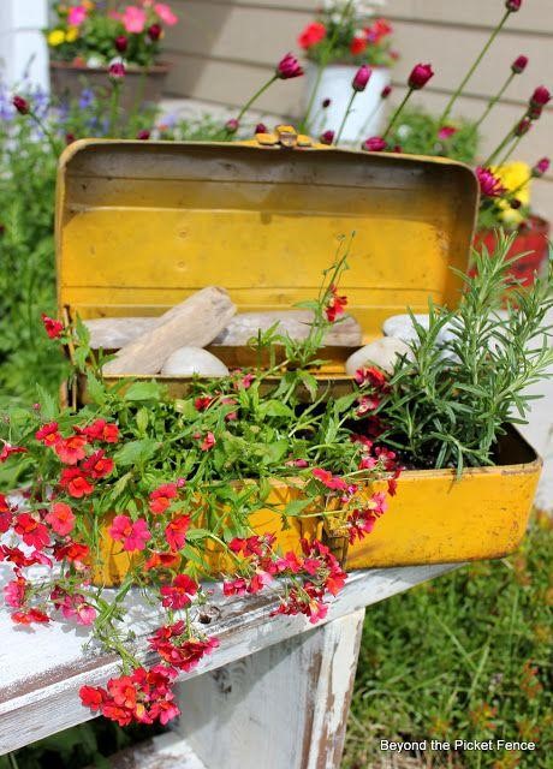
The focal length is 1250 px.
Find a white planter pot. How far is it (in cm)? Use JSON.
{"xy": [340, 100], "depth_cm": 252.5}
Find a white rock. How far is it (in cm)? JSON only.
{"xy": [378, 355], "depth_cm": 102.2}
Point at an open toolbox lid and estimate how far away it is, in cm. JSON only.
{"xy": [255, 226], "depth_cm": 108.8}
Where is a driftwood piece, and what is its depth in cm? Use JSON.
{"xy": [229, 334], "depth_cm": 106.8}
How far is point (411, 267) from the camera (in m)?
1.122
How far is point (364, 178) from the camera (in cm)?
108.8
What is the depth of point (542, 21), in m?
2.237
